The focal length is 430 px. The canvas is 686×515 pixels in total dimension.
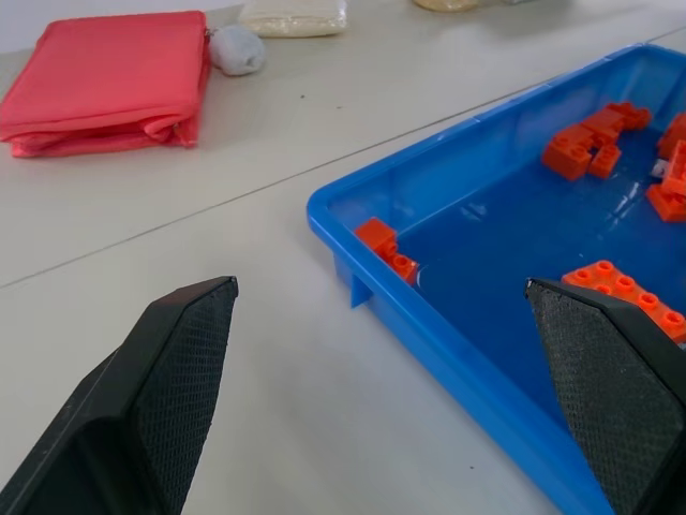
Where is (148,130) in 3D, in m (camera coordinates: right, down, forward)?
(-0.160, -0.107, 0.340)

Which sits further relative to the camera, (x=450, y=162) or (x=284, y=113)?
(x=284, y=113)

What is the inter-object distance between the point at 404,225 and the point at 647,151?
0.756ft

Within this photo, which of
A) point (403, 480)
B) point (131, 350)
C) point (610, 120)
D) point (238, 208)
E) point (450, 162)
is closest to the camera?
point (131, 350)

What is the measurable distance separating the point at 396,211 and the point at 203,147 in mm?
188

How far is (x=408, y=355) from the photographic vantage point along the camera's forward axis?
228mm

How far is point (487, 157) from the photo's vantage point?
29.5cm

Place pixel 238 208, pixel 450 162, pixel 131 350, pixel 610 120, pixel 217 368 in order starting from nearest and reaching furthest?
pixel 131 350 → pixel 217 368 → pixel 450 162 → pixel 238 208 → pixel 610 120

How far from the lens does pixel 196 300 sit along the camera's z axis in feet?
0.259

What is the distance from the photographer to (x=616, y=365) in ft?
0.228

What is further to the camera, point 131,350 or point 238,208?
point 238,208

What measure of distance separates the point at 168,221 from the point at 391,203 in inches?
6.23

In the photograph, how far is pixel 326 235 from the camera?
212 millimetres

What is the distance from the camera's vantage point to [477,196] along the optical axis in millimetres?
306

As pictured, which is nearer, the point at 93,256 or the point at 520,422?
the point at 520,422

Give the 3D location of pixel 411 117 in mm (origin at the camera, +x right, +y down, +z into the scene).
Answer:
(61, -131, 383)

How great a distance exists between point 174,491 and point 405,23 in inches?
23.24

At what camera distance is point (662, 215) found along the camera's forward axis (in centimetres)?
29.0

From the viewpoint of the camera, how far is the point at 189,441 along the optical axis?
7.2cm

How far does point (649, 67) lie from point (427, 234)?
26.2 cm

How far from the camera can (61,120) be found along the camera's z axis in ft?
1.067

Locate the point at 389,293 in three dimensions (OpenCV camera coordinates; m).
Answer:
(0.020, 0.014, 0.187)

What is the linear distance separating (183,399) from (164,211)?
26.2 cm
